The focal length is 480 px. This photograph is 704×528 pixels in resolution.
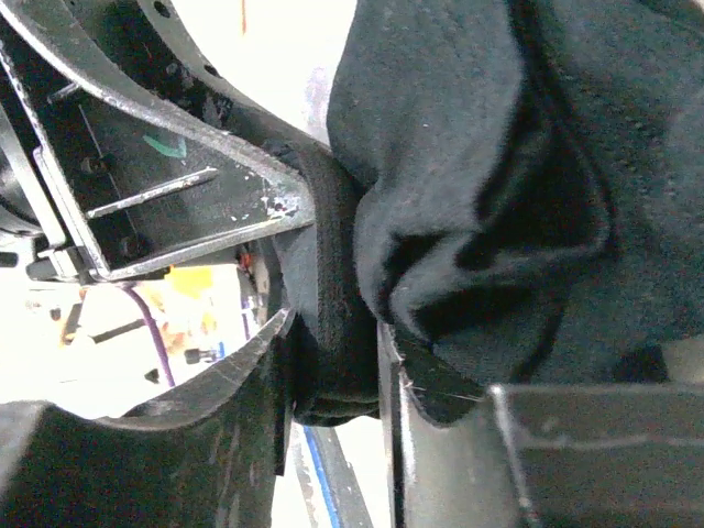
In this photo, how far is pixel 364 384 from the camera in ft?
0.447

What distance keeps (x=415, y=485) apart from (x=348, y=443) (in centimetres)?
17.6

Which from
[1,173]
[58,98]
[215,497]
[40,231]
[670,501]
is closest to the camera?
[670,501]

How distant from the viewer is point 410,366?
0.095 metres

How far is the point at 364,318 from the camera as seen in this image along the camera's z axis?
13.9 centimetres

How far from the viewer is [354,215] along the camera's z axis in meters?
0.147

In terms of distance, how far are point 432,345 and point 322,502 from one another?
20.5 cm

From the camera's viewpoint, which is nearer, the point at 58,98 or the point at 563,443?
the point at 563,443

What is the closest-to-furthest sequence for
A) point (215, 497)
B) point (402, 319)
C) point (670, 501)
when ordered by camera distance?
point (670, 501) < point (215, 497) < point (402, 319)

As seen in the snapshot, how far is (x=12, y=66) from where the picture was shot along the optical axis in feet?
0.483

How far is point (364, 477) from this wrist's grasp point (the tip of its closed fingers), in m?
0.099

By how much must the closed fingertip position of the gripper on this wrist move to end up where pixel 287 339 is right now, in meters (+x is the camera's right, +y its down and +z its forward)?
(-0.014, 0.002, -0.025)

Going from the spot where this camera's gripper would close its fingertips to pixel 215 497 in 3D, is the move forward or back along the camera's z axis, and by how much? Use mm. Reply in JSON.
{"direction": "back", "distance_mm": 86}

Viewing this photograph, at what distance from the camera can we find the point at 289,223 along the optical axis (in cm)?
15.2

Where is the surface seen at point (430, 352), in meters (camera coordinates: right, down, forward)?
(0.018, 0.020, 0.107)

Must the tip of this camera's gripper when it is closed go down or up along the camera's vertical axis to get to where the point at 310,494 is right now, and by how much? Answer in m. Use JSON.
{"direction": "down", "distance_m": 0.127}

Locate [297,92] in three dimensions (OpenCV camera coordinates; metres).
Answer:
(-0.029, -0.090, 0.250)

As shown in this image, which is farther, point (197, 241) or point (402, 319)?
point (197, 241)

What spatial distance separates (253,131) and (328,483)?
0.633ft

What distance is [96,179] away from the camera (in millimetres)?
164

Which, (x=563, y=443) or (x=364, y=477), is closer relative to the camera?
(x=563, y=443)

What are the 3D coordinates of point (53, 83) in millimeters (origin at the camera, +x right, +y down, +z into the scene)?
(-98, -59, 156)

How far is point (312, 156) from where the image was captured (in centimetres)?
15.2

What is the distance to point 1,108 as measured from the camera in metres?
0.160

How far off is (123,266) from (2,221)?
8.6cm

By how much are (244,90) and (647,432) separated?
403 mm

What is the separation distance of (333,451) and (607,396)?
237 mm
